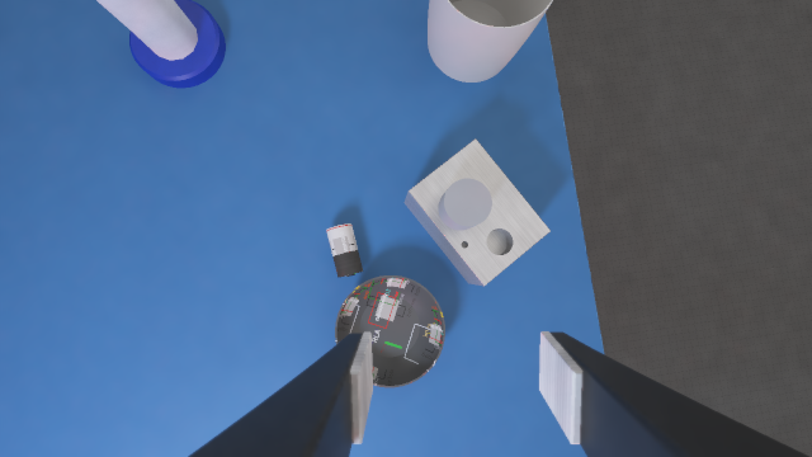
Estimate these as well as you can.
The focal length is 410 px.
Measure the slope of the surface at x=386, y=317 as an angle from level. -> About 0°
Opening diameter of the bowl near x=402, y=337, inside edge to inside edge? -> About 4.0in
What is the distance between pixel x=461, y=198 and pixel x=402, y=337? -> About 6.5in
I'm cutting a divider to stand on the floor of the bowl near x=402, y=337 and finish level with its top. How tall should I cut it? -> About 1.1in
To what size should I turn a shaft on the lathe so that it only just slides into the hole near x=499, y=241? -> About 1.0in
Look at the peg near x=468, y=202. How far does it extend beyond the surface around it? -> About 1.4in
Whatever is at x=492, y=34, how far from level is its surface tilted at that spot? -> About 90°
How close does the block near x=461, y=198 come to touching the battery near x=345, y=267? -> About 2.3in
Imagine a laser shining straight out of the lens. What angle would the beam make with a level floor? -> About 84°
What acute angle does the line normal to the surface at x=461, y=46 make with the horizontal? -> About 2°
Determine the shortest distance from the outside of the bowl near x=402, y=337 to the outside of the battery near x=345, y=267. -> About 0.5in
